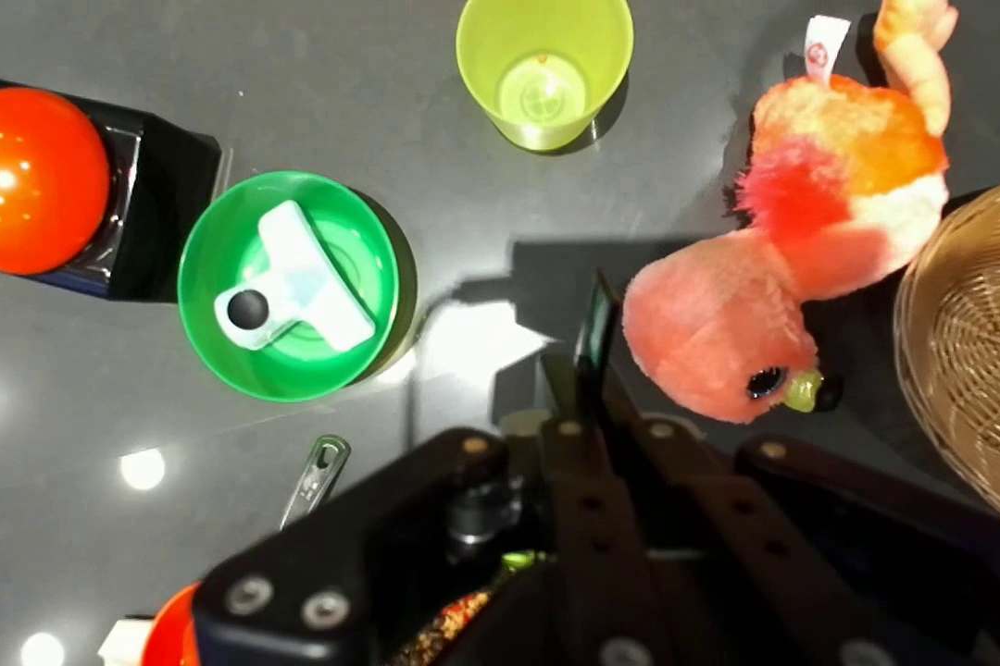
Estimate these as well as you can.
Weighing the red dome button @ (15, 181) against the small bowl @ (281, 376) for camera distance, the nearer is the red dome button.
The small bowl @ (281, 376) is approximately 12.9 cm in width.
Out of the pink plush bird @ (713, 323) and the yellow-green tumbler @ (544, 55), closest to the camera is the pink plush bird.
